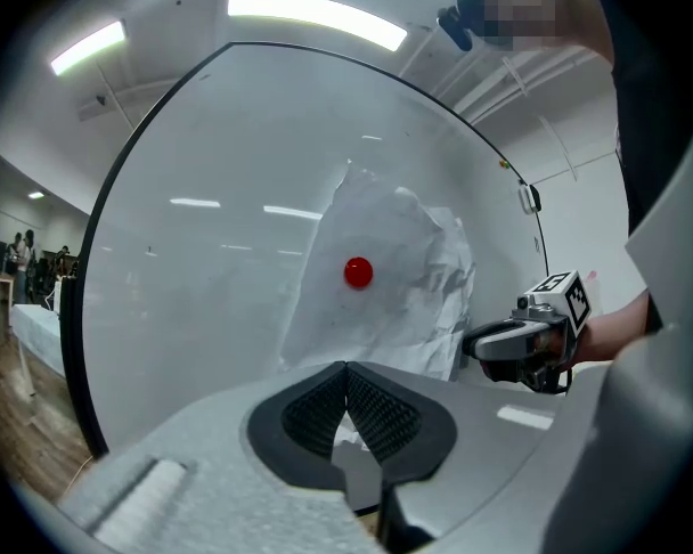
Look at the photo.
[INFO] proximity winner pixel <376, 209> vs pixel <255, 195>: pixel <255, 195>
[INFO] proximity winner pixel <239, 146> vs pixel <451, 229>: pixel <239, 146>
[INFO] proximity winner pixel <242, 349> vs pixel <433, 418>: pixel <433, 418>
